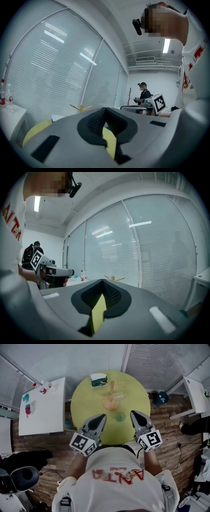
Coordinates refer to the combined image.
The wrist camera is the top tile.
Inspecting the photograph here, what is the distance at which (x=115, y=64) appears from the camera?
1.412 metres

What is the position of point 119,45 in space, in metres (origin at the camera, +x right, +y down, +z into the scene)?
(0.601, -1.577, 1.687)

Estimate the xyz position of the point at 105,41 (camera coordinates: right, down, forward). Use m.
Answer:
(0.006, -1.054, 1.033)

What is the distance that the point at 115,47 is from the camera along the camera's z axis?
1430 millimetres

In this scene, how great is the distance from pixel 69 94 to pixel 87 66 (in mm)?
482

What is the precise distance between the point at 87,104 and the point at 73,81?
17.20 inches

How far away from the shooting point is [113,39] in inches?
51.78

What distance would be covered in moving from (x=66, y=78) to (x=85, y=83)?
267 millimetres

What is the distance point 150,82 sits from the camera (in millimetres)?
2004

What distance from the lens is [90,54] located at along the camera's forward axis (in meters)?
0.764

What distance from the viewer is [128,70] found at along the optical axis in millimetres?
2567

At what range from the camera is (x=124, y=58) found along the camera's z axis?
2126mm

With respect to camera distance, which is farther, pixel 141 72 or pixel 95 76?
pixel 141 72

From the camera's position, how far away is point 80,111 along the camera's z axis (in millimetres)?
255

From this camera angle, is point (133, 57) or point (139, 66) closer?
point (139, 66)

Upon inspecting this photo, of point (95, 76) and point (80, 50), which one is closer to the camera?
point (80, 50)

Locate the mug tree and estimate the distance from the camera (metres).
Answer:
(81, 108), 0.261 metres

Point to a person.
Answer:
(143, 94)

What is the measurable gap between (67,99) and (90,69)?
0.550 metres
